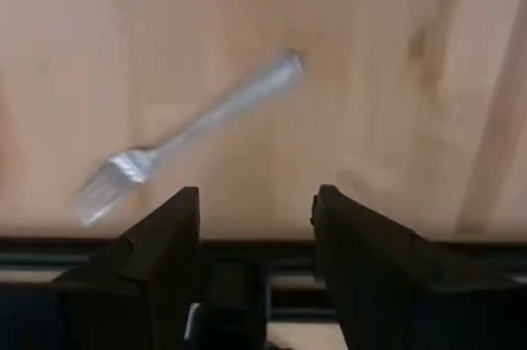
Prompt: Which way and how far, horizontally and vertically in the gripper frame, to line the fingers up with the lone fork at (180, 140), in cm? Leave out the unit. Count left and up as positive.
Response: (4.2, -3.8)

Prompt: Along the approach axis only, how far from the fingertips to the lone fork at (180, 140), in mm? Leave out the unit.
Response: 164

